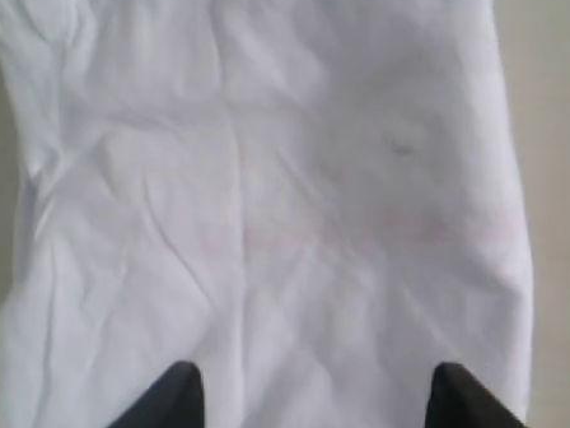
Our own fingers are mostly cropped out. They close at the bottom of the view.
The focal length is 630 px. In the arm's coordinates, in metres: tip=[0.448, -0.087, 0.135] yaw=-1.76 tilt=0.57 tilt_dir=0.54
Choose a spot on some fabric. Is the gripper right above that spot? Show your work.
Fabric: pixel (272, 196)
Spot straight below the gripper: (435, 346)
Error right in the picture ≈ -0.066 m
Error up in the picture ≈ 0.056 m
Picture right, in the arm's axes = (cos(yaw), sin(yaw)) = (cos(-1.76), sin(-1.76)) = (-0.188, -0.982)
Picture up, in the arm's axes = (-sin(yaw), cos(yaw)) = (0.982, -0.188)
Move = error right × picture right + error up × picture up = -0.066 × (-0.188, -0.982) + 0.056 × (0.982, -0.188) = (0.067, 0.054) m
New position = tip + move = (0.448, -0.087) + (0.067, 0.054) = (0.515, -0.033) m
Length of the move = √(0.067² + 0.054²) = 0.086 m
Lined up (within 0.02 m)? 0.086 ≥ 0.02, so no
